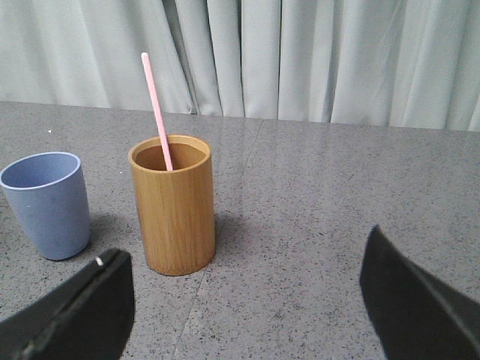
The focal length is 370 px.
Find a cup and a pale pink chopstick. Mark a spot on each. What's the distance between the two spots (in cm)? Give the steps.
Cup: at (46, 203), depth ≈ 37.1 cm
Pale pink chopstick: at (157, 109), depth ≈ 38.5 cm
Difference across the image ≈ 14.3 cm
Depth difference = 38.5 - 37.1 = 1.4 cm
Distance = √(difference across the image² + depth difference²) = √(14.3² + 1.4²) = 14.4 cm
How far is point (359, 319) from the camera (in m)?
0.349
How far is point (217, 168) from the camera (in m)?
0.603
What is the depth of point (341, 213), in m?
0.494
